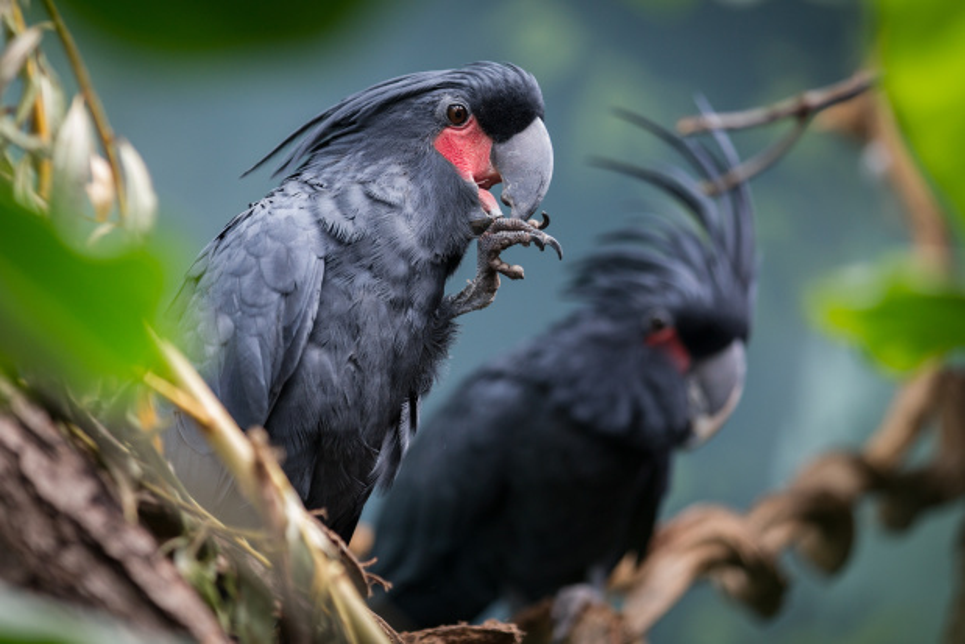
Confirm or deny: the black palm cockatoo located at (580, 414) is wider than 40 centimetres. No.
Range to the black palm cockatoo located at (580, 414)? 113 centimetres.
